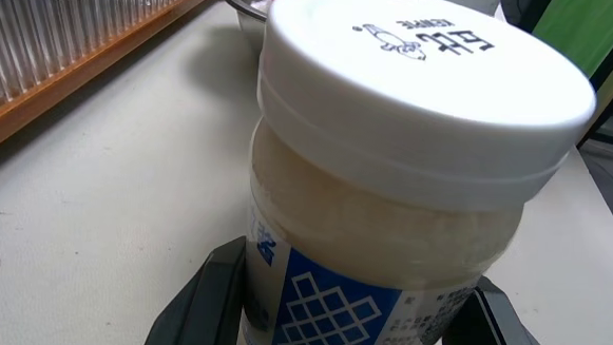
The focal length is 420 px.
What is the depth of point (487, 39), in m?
0.08
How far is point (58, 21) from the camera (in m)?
0.18
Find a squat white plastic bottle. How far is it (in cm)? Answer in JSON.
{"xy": [420, 116], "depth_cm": 5.2}
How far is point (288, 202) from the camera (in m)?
0.07
